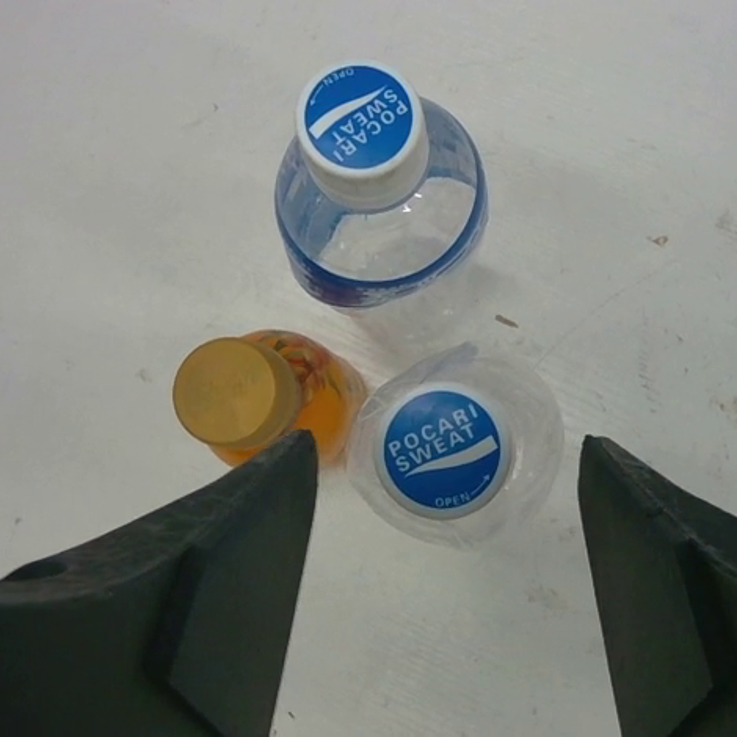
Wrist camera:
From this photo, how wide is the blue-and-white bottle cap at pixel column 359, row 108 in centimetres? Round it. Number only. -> 3
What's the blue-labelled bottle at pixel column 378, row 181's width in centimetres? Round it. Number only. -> 6
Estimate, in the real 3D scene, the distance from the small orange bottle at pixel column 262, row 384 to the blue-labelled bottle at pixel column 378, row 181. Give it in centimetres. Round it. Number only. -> 11
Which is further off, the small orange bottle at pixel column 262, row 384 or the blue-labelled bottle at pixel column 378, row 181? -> small orange bottle
